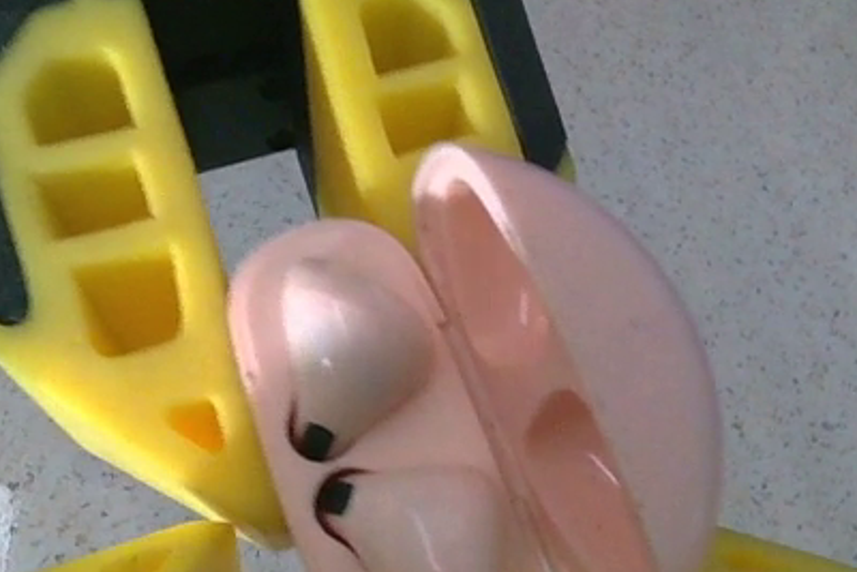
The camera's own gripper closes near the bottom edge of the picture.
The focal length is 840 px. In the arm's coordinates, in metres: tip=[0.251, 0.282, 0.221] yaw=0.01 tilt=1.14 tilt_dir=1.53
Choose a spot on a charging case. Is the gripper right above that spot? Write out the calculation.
Charging case: at (568, 390)
Spot straight below the gripper: (439, 562)
Gap right in the picture ≈ 0.008 m
Gap up in the picture ≈ 0.004 m
Picture right, in the arm's axes = (cos(yaw), sin(yaw)) = (cos(0.01), sin(0.01)) = (1.000, 0.010)
Picture up, in the arm's axes = (-sin(yaw), cos(yaw)) = (-0.010, 1.000)
Move = gap right × picture right + gap up × picture up = 0.008 × (1.000, 0.010) + 0.004 × (-0.010, 1.000) = (0.008, 0.004) m
Goal = tip + move = (0.251, 0.282) + (0.008, 0.004) = (0.259, 0.286) m
Distance to move = √(0.008² + 0.004²) = 0.009 m
Lined up (within 0.02 m)? 0.009 < 0.02, so yes
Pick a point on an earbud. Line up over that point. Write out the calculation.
Earbud: at (361, 343)
Spot straight below the gripper: (439, 562)
Gap right in the picture ≈ -0.010 m
Gap up in the picture ≈ 0.010 m
Picture right, in the arm's axes = (cos(yaw), sin(yaw)) = (cos(0.01), sin(0.01)) = (1.000, 0.010)
Picture up, in the arm's axes = (-sin(yaw), cos(yaw)) = (-0.010, 1.000)
Move = gap right × picture right + gap up × picture up = -0.010 × (1.000, 0.010) + 0.010 × (-0.010, 1.000) = (-0.010, 0.010) m
Goal = tip + move = (0.251, 0.282) + (-0.010, 0.010) = (0.241, 0.292) m
Distance to move = √((-0.010)² + 0.010²) = 0.014 m
Already lined up (within 0.02 m)? 0.014 < 0.02, so yes
